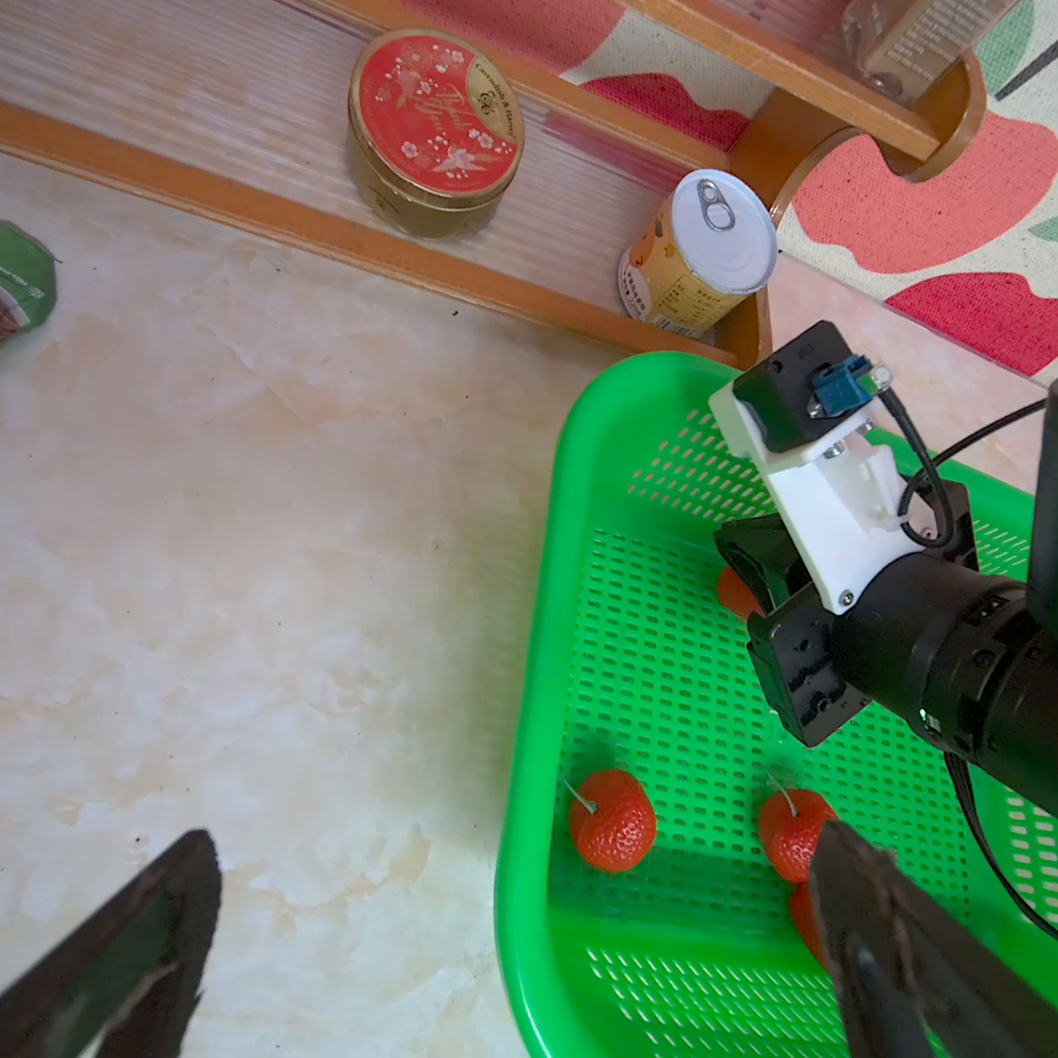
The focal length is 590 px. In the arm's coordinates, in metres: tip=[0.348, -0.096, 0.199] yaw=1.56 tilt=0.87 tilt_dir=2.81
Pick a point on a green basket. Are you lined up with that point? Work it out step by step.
Green basket: pixel (655, 960)
Going straight down, the gripper lands at: (361, 786)
Error right in the image: about 0.130 m
Error up in the image: about -0.069 m
Image right, in the arm's axes = (cos(yaw), sin(yaw)) = (cos(1.56), sin(1.56)) = (0.011, 1.000)
Image up, in the arm's axes = (-sin(yaw), cos(yaw)) = (-1.000, 0.011)
Move = error right * image right + error up * image up = 0.130 * (0.011, 1.000) + (-0.069) * (-1.000, 0.011) = (0.070, 0.129) m
Target = tip + move = (0.348, -0.096) + (0.070, 0.129) = (0.418, 0.033) m
Length of the move = sqrt(0.070^2 + 0.129^2) = 0.147 m
Lined up (within 0.02 m)? 0.147 >= 0.02, so no
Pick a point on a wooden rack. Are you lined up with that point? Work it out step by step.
Wooden rack: pixel (132, 93)
Going straight down, the gripper lands at: (361, 786)
Error right in the image: about -0.148 m
Error up in the image: about 0.325 m
Image right, in the arm's axes = (cos(yaw), sin(yaw)) = (cos(1.56), sin(1.56)) = (0.011, 1.000)
Image up, in the arm's axes = (-sin(yaw), cos(yaw)) = (-1.000, 0.011)
Move = error right * image right + error up * image up = -0.148 * (0.011, 1.000) + 0.325 * (-1.000, 0.011) = (-0.327, -0.144) m
Target = tip + move = (0.348, -0.096) + (-0.327, -0.144) = (0.021, -0.240) m
Length of the move = sqrt((-0.327)^2 + (-0.144)^2) = 0.357 m
Lined up (within 0.02 m)? 0.357 >= 0.02, so no
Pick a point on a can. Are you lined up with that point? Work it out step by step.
Can: pixel (703, 258)
Going straight down, the gripper lands at: (361, 786)
Error right in the image: about 0.161 m
Error up in the image: about 0.259 m
Image right, in the arm's axes = (cos(yaw), sin(yaw)) = (cos(1.56), sin(1.56)) = (0.011, 1.000)
Image up, in the arm's axes = (-sin(yaw), cos(yaw)) = (-1.000, 0.011)
Move = error right * image right + error up * image up = 0.161 * (0.011, 1.000) + 0.259 * (-1.000, 0.011) = (-0.257, 0.164) m
Target = tip + move = (0.348, -0.096) + (-0.257, 0.164) = (0.091, 0.068) m
Length of the move = sqrt((-0.257)^2 + 0.164^2) = 0.305 m
Lined up (within 0.02 m)? 0.305 >= 0.02, so no
